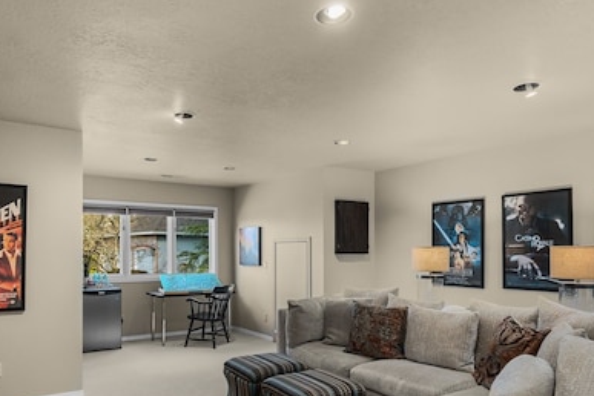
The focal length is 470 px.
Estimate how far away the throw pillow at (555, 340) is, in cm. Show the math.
Edges: (546, 362), (581, 328)
Physical size ≈ 26.9 cm
Apparent size = √((581 − 546)² + (362 − 328)²) = 49 px
Distance from the camera = focal length × physical size ÷ apparent size = 470 × 26.9 ÷ 49 = 258.0 cm
